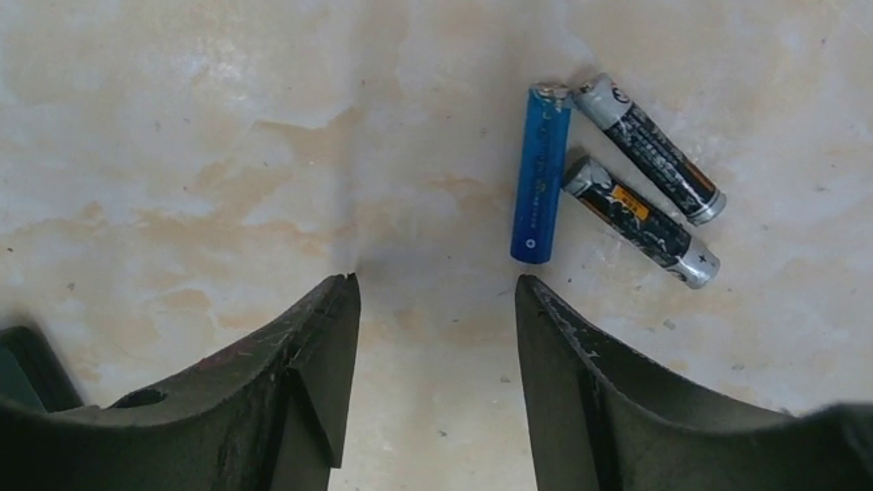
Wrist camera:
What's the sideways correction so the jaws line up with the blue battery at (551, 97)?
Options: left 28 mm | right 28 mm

right 28 mm

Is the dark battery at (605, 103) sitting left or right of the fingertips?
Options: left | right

right

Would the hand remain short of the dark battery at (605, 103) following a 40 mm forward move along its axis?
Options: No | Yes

No

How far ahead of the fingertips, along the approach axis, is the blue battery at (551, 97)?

23 mm.

